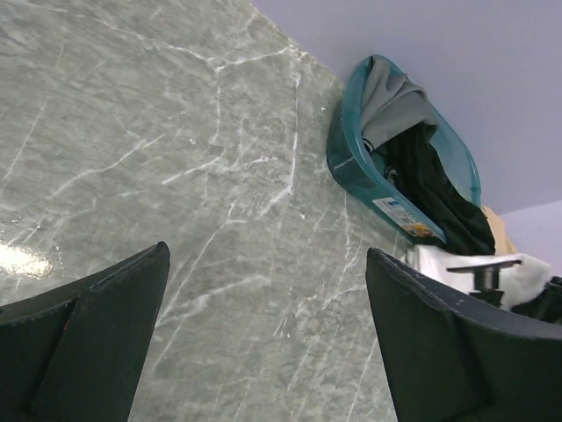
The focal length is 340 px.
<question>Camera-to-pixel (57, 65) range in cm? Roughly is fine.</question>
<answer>Maybe 33 cm.</answer>
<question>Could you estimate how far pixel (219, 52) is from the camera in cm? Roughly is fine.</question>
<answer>Looks like 46 cm.</answer>
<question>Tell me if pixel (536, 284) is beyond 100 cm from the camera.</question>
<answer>no</answer>
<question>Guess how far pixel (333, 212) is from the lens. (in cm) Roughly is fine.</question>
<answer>Estimated at 52 cm.</answer>
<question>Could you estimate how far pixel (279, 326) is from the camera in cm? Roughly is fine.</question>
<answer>About 41 cm from the camera.</answer>
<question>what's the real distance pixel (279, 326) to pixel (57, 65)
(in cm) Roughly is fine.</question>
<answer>About 36 cm, straight-line.</answer>
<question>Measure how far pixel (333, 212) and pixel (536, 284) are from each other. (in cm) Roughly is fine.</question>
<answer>It comes to 34 cm.</answer>
